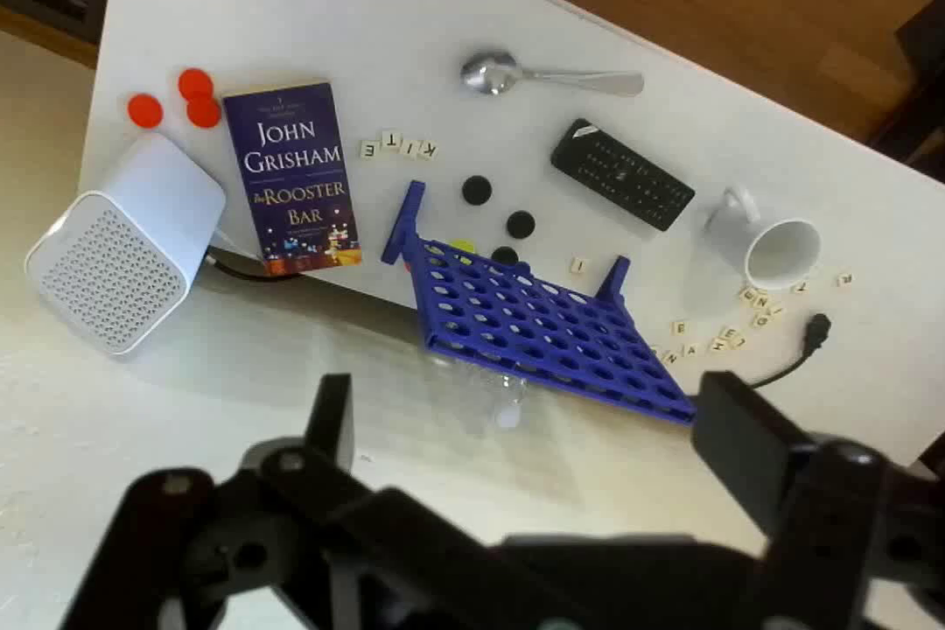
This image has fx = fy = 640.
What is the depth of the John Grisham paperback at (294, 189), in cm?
66.1
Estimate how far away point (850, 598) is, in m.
0.075
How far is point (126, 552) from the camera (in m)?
0.092
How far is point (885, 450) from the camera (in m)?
0.973
